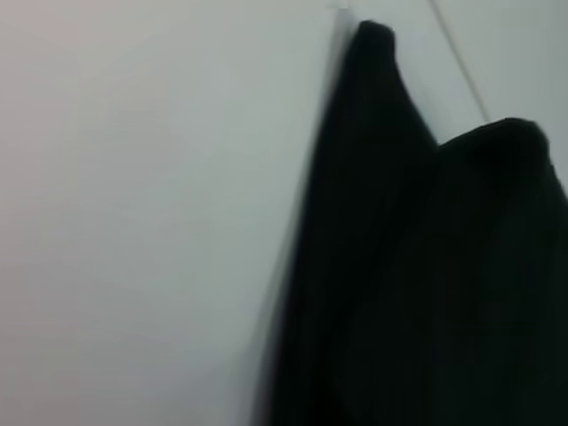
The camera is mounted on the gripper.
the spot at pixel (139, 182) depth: 6.7 inches
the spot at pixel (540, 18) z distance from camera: 17.7 inches
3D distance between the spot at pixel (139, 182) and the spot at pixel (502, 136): 5.1 inches
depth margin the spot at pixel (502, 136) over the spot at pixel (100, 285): 4.0 inches
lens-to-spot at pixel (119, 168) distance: 6.6 inches
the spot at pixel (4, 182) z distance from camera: 5.7 inches
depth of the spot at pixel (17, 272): 5.6 inches
